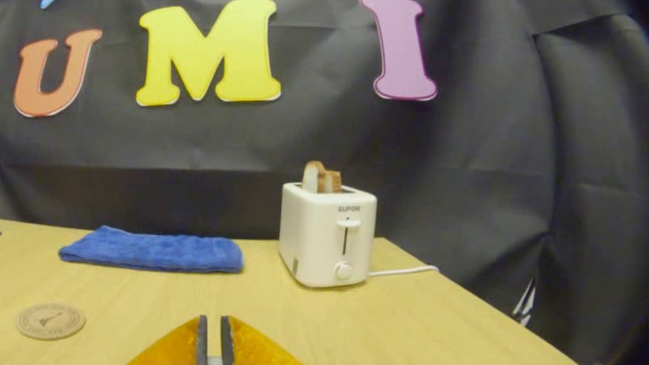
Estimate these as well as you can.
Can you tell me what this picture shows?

A white toaster with bread in it, a folded blue cloth and a round brown disc like a coaster sit on a light wooden table in front of a black backdrop with colourful letters, with orange gripper fingers at the bottom edge.

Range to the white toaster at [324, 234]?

approx. 45.6cm

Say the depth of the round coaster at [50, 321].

approx. 21.3cm

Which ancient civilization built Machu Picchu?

Machu Picchu was built by the Inca in the 15th century, so it's not truly ancient.

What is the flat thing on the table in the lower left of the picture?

It's a round brown disc that looks like a coaster.

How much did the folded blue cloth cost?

I can't tell its price from a photo.

